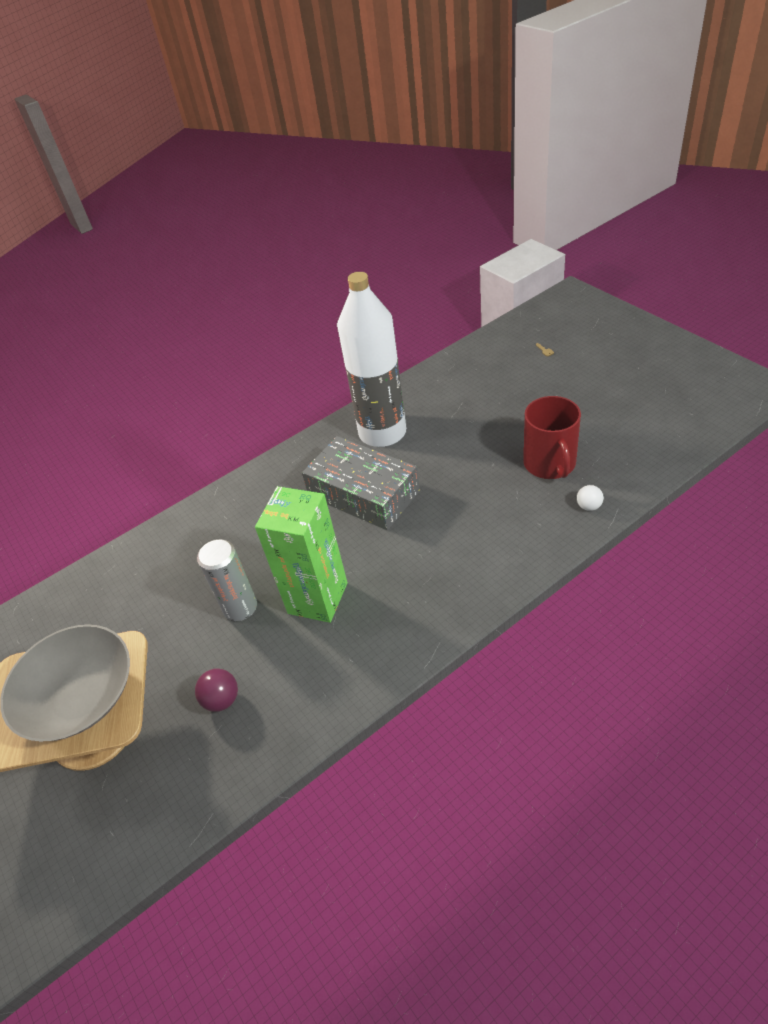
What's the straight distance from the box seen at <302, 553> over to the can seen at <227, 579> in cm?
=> approx. 13.3 centimeters
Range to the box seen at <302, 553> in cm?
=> approx. 97.1 centimeters
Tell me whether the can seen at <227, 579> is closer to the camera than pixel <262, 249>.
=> yes
